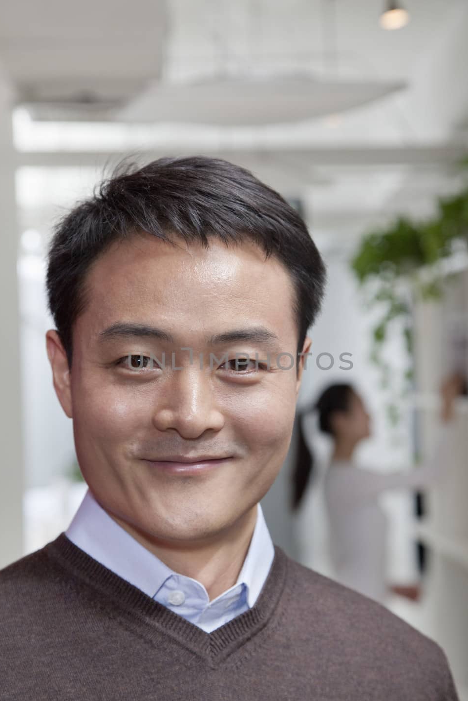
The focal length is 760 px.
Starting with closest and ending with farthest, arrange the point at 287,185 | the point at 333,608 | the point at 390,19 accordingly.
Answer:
the point at 333,608, the point at 390,19, the point at 287,185

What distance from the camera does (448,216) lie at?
2845 millimetres

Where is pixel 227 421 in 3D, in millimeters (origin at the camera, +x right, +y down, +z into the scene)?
(-6, 73, 788)

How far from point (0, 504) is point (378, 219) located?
4.49 metres

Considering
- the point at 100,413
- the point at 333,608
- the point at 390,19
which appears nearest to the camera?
the point at 100,413

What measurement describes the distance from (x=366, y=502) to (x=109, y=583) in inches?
95.4

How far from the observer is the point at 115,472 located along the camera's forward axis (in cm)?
80

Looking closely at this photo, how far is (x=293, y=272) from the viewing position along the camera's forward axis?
86cm

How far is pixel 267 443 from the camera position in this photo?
0.80m

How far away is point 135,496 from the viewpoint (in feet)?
2.60

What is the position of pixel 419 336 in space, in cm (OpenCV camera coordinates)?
(92, -7, 377)

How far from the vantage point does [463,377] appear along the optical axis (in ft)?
10.3

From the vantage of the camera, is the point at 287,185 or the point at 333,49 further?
the point at 333,49

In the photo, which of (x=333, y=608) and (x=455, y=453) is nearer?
(x=333, y=608)

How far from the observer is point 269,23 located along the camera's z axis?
13.5ft

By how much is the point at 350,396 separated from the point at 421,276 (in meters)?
0.63

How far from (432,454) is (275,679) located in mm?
2556

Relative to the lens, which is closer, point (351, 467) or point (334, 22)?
point (351, 467)

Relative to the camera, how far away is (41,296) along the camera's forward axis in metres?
5.00

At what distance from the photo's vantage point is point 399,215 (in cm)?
337

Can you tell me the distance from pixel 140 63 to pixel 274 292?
5.22ft

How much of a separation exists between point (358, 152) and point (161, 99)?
3.99 feet

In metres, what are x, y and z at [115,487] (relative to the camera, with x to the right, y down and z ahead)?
(-0.13, 0.15, 0.81)
